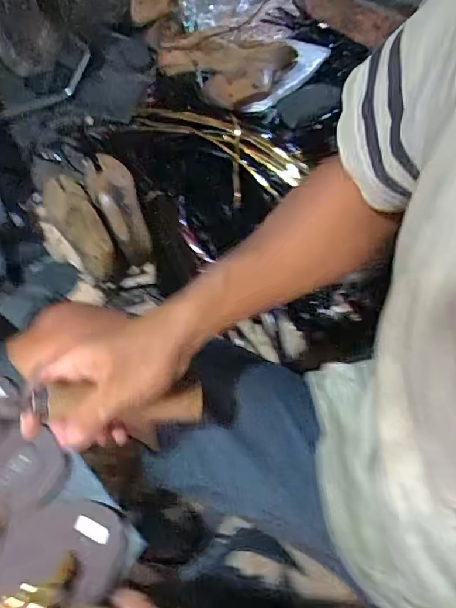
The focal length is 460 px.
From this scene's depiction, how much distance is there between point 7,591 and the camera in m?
0.365

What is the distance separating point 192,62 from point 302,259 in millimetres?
775

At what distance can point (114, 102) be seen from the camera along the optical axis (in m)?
0.951

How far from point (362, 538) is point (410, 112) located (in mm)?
332

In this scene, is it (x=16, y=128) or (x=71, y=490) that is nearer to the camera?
(x=71, y=490)

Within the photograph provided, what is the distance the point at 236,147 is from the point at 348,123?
17.74 inches

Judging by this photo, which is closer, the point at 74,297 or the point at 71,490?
the point at 71,490

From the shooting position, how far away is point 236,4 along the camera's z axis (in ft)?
3.553

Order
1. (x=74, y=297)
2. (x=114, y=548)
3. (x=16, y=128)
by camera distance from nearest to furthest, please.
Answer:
(x=114, y=548) → (x=74, y=297) → (x=16, y=128)

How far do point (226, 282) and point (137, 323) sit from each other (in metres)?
0.077

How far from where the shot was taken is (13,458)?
408 mm

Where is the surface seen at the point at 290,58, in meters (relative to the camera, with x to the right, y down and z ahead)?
(0.096, -0.472, 0.916)

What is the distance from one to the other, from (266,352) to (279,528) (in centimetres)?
27.2

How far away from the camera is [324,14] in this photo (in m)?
0.616

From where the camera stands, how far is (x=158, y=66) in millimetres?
970

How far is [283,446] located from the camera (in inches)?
18.61

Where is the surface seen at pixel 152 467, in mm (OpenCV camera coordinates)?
(-87, 164, 469)

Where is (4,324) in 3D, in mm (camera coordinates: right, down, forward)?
(-292, 25, 536)

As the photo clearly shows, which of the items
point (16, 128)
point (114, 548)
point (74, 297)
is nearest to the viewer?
point (114, 548)

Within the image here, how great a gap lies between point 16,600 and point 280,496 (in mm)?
252

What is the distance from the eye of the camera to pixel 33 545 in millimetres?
385

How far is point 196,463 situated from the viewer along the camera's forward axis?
0.473 metres
